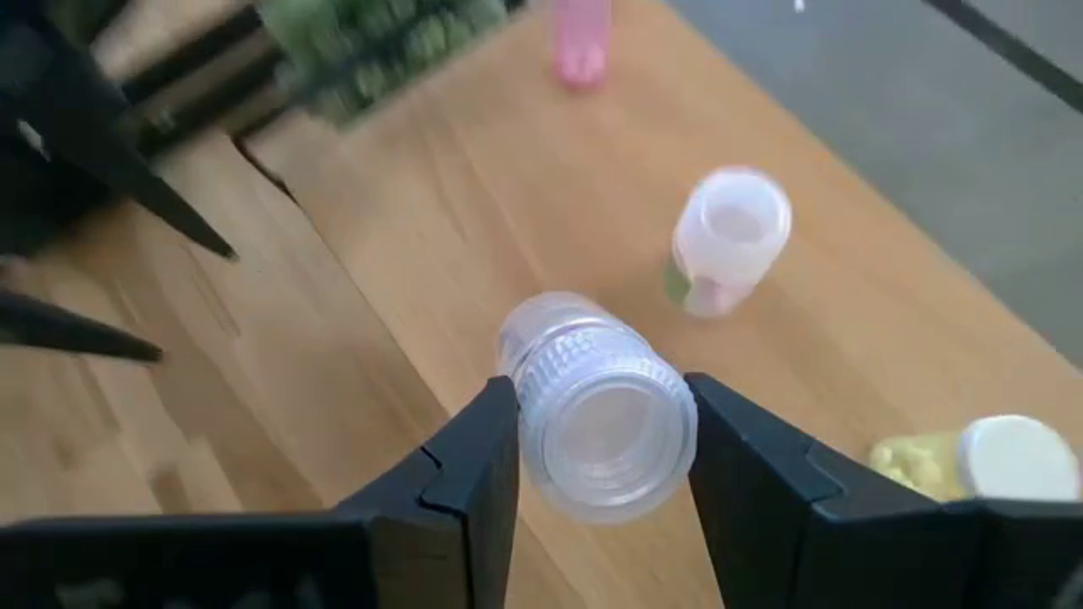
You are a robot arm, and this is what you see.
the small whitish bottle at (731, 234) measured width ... 0.031 metres.
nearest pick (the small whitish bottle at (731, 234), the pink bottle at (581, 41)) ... The small whitish bottle.
